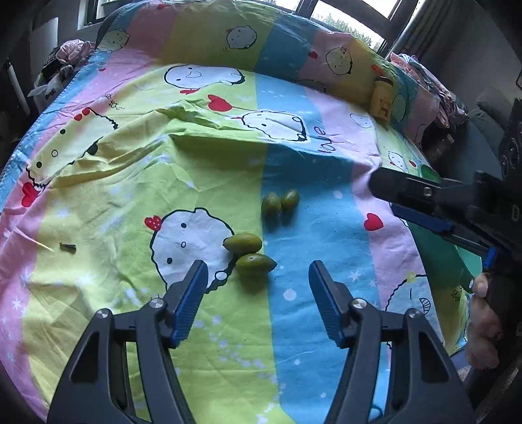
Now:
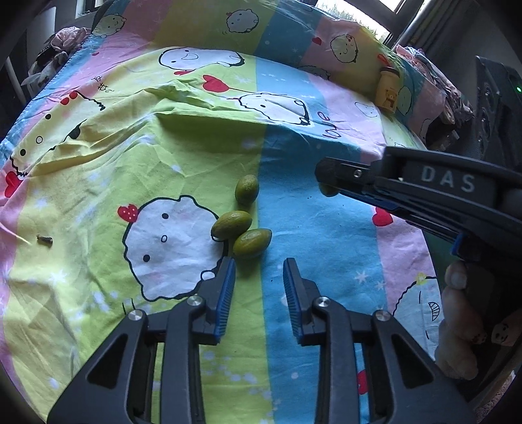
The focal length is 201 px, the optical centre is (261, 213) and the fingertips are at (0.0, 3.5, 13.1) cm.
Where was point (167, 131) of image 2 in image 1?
[180, 150]
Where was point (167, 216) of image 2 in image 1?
[185, 225]
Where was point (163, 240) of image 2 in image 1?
[183, 246]
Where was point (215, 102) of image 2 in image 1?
[221, 122]
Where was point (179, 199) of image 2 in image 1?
[194, 211]
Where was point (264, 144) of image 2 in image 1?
[266, 161]
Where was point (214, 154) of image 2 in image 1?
[222, 171]
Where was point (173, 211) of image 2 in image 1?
[190, 221]
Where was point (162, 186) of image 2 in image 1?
[180, 200]
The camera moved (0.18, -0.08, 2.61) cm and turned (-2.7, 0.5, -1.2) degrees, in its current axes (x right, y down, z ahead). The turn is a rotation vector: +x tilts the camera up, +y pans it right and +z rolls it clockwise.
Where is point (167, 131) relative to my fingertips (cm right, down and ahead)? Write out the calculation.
Same point in image 1: (180, 150)
Lens distortion: too large to triangulate
Estimated depth ≈ 14.5 cm
Right of the camera ≈ -8.0 cm
Down from the camera ≈ -6.9 cm
Offset = (right, down, depth) - fingertips = (-8.0, -6.9, 14.5) - (0.0, 3.5, 13.1) = (-8.0, -10.4, 1.4) cm
Is that point where the fingertips would close? no
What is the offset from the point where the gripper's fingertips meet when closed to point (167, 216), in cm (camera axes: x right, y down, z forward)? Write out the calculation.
Same point in image 1: (185, 225)
Lens distortion: too large to triangulate
Estimated depth ≈ 12.4 cm
Right of the camera ≈ -6.3 cm
Down from the camera ≈ 0.2 cm
Offset = (right, down, depth) - fingertips = (-6.3, 0.2, 12.4) - (0.0, 3.5, 13.1) = (-6.3, -3.3, -0.7) cm
Is that point where the fingertips would close? no
